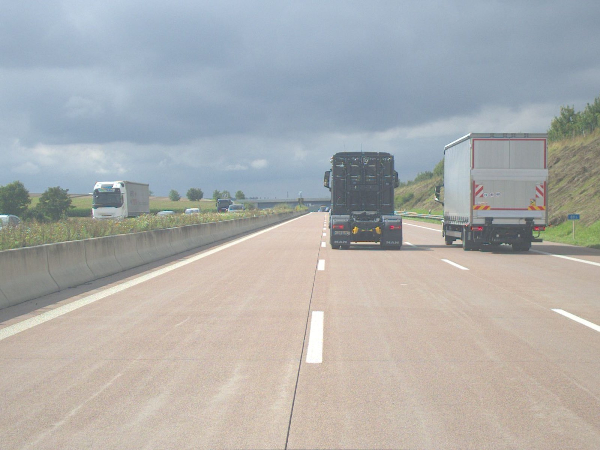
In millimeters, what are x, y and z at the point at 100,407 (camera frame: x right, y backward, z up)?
(-1501, -9693, -1362)

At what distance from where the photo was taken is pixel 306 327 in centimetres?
1605

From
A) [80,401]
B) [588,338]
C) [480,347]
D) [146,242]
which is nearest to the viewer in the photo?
[80,401]

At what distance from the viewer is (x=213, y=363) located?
40.5 feet

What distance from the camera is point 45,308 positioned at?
61.0 feet

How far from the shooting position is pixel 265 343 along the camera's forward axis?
1411 centimetres

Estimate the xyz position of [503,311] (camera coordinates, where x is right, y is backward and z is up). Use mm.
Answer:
(2938, -18515, -1243)

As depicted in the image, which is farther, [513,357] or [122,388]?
[513,357]

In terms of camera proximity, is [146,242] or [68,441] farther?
[146,242]

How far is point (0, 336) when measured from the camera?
48.1 ft

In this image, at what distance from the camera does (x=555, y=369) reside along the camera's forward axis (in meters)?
12.1

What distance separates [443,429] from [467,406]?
115 centimetres

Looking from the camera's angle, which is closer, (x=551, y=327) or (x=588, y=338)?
(x=588, y=338)

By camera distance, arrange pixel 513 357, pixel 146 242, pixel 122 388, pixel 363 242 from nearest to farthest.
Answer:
1. pixel 122 388
2. pixel 513 357
3. pixel 146 242
4. pixel 363 242

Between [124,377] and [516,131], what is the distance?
3103 centimetres

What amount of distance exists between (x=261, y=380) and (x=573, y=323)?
22.4ft

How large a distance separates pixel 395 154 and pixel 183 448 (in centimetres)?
4041

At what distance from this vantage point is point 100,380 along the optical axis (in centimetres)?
1106

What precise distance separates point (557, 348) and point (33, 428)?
22.5ft

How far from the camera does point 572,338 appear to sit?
585 inches

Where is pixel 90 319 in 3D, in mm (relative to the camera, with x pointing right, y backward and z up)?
(-2743, -16902, -1232)

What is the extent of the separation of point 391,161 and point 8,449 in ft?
133

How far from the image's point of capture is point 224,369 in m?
12.0
